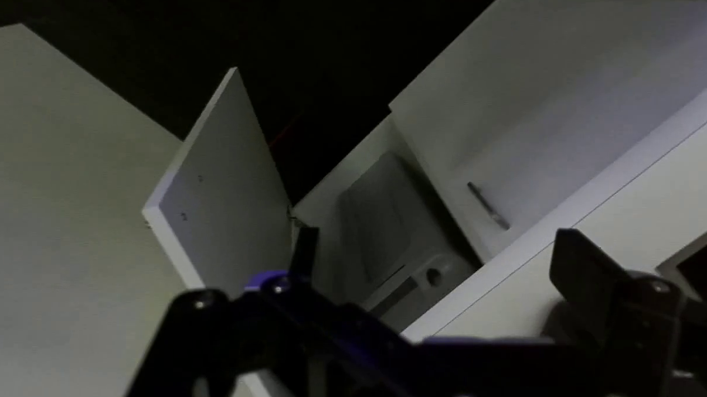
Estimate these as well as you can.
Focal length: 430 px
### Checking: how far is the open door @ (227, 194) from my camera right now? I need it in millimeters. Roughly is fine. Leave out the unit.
725

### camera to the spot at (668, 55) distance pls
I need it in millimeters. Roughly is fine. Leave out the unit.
570

